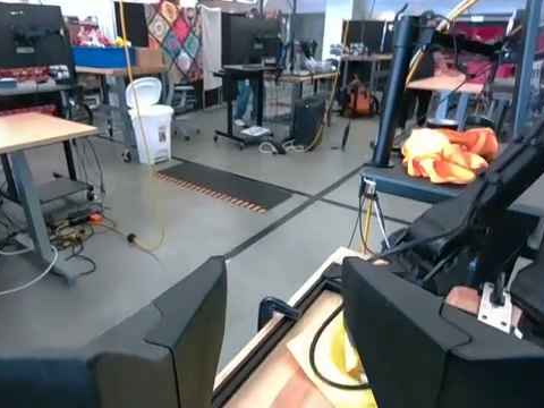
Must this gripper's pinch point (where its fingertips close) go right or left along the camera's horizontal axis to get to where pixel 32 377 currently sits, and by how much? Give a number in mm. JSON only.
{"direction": "left", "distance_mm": 28}

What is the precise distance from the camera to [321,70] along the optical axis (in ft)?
17.804

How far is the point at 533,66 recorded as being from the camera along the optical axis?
0.965 metres

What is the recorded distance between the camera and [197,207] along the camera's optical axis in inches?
126.32

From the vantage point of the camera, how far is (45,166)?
142.86 inches

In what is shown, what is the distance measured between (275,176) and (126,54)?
2.005 meters

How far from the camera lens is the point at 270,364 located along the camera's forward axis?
60.2cm

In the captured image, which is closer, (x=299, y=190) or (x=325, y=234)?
(x=325, y=234)

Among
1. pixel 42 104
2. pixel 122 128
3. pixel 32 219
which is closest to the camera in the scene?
pixel 32 219

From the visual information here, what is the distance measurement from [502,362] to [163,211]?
3.236 m

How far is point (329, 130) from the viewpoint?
18.738 ft

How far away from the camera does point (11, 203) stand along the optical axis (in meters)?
2.966

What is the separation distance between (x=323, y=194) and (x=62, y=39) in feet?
8.306

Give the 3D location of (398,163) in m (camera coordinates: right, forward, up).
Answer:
(0.373, 1.111, 0.119)

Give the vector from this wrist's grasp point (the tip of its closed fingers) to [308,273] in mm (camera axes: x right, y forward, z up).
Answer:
(228, 2265, -428)

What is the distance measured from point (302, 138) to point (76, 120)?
2857mm

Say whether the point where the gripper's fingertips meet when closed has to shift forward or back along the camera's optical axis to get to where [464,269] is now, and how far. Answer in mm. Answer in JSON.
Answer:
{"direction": "forward", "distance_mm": 375}

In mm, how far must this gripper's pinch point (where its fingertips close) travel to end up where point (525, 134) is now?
490

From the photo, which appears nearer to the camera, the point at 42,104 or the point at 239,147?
the point at 42,104

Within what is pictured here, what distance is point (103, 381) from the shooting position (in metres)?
0.036

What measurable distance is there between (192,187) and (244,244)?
1214 mm

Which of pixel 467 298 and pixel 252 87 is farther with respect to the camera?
pixel 252 87

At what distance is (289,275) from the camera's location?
7.678 feet

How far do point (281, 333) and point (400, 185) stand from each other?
56.7cm

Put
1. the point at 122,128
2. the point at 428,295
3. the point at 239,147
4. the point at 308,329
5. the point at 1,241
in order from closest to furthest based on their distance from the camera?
the point at 428,295
the point at 308,329
the point at 1,241
the point at 122,128
the point at 239,147

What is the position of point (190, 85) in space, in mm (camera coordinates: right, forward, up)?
(-1204, 5377, 1749)

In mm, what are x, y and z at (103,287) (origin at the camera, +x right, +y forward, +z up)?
(-1020, 2157, -503)
